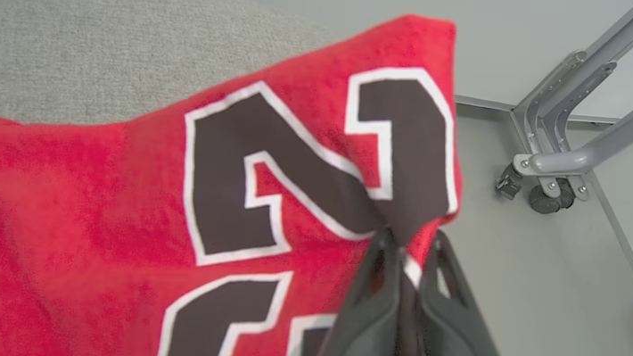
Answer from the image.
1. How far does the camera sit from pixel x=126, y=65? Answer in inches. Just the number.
9.2
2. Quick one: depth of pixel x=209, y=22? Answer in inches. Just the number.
10.8
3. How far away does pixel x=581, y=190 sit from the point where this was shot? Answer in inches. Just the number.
29.9
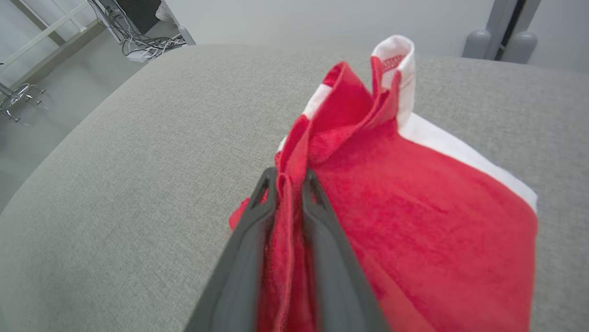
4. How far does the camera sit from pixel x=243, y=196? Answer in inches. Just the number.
7.8
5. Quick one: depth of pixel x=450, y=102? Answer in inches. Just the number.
7.9
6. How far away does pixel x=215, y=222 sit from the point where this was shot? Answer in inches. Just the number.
7.5
